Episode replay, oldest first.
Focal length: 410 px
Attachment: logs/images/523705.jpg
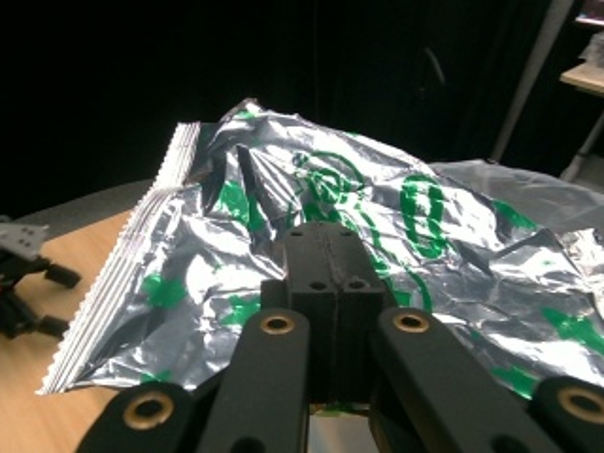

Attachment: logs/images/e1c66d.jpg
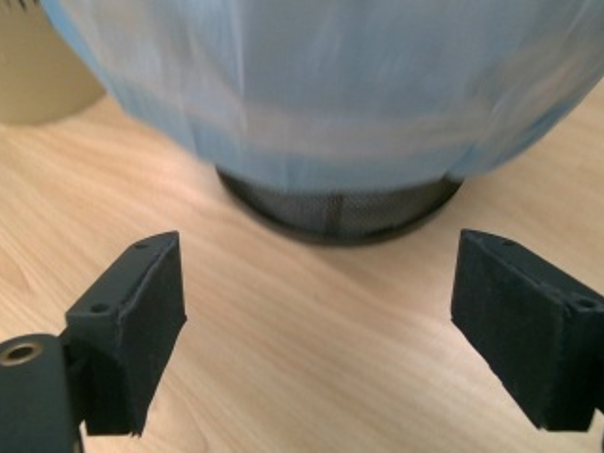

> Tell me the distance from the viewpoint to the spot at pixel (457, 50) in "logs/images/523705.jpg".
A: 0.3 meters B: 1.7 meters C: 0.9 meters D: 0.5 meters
B
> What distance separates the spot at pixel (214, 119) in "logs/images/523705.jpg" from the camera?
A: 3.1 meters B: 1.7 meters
B
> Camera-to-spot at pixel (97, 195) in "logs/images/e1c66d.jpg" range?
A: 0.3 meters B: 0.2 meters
A
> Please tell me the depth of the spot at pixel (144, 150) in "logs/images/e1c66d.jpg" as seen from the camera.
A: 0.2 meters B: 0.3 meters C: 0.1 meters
B
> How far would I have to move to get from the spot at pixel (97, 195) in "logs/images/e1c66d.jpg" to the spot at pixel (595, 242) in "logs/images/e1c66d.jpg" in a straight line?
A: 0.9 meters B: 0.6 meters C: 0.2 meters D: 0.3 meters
D
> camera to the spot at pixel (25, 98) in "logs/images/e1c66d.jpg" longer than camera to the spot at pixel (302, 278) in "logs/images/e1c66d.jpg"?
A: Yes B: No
A
